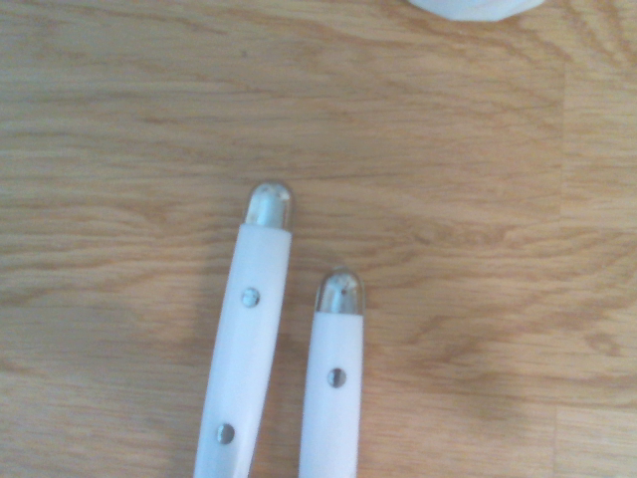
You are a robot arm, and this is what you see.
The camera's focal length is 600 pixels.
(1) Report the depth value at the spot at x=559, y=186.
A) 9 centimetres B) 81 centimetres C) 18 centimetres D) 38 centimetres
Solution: C
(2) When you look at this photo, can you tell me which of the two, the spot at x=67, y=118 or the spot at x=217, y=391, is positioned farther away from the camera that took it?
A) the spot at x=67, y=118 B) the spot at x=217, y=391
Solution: A
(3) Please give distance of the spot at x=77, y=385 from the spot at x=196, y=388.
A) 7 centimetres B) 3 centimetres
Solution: B
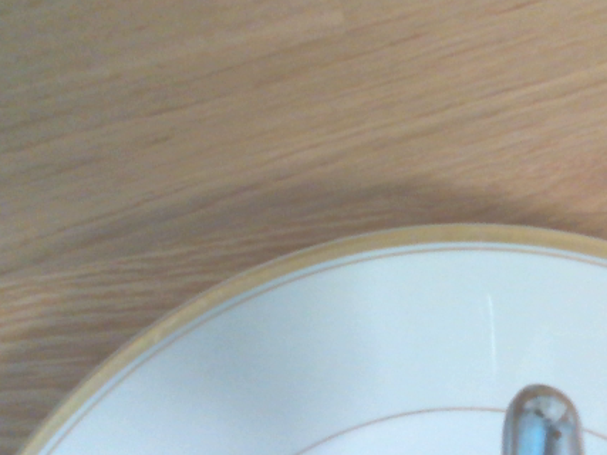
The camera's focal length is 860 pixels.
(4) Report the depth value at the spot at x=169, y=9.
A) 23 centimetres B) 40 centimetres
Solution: A
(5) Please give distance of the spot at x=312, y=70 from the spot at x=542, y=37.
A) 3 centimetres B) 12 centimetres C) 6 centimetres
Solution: C
